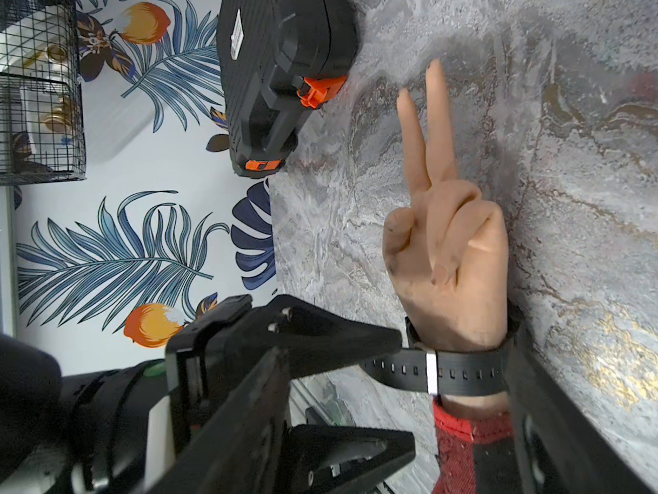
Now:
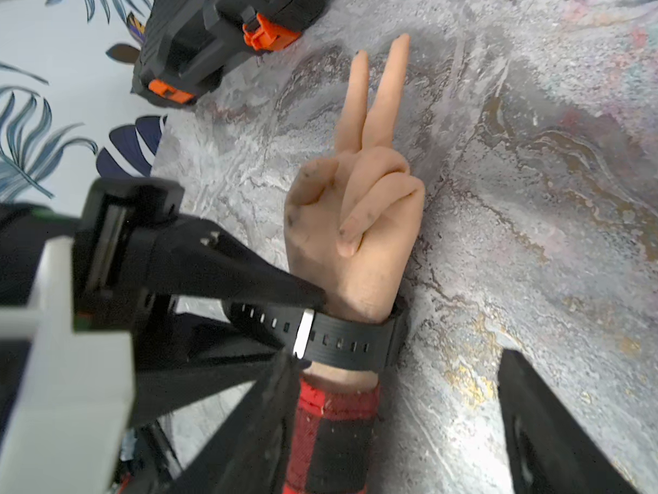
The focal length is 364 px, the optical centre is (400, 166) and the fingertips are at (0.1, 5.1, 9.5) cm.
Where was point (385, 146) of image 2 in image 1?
[451, 179]
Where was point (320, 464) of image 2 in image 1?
[484, 484]
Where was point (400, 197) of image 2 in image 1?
[479, 226]
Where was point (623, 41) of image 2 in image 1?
out of view
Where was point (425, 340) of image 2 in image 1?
[558, 346]
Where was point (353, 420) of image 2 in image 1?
[502, 439]
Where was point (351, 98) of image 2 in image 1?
[407, 136]
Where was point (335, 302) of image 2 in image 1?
[451, 338]
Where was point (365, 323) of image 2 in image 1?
[483, 351]
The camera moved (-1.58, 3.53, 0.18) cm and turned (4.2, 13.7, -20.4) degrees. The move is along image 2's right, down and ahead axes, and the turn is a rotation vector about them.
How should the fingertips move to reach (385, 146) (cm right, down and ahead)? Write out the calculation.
Same point in image 1: (451, 179)
Lens distortion: small
Without the rotation = (451, 179) rotated by (-4.2, -13.7, 20.4) degrees = (353, 207)
Parallax in y = 207 - 146 = 61 px
Pixels from centre = 207 - 166 = 41 px
Depth = (focal length · move down - pixels from centre · move ahead) / parallax = (364 · 3.53 - 41 · 0.18) / 61 = (1284.92 - 7.38) / 61 = 1277.54 / 61 = 20.9 cm
Right of the camera ≈ -0.8 cm
Down from the camera ≈ -1.0 cm
From the fingertips = (right, down, depth) - fingertips = (-0.8, -1.0, 20.9) - (0.1, 5.1, 9.5) = (-0.9, -6.1, 11.4) cm
Is that point where the fingertips would close? no
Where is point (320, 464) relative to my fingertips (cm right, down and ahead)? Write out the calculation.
Same point in image 1: (484, 484)
Lens distortion: small
Without the rotation = (484, 484) rotated by (-4.2, -13.7, 20.4) degrees = (270, 533)
Parallax in y = 533 - 464 = 69 px
Pixels from centre = 533 - 166 = 367 px
Depth = (focal length · move down - pixels from centre · move ahead) / parallax = (364 · 3.53 - 367 · 0.18) / 69 = (1284.92 - 66.06) / 69 = 1218.86 / 69 = 17.7 cm
Right of the camera ≈ -3.8 cm
Down from the camera ≈ 13.6 cm
From the fingertips = (right, down, depth) - fingertips = (-3.8, 13.6, 17.7) - (0.1, 5.1, 9.5) = (-3.9, 8.5, 8.2) cm
Is that point where the fingertips would close? no
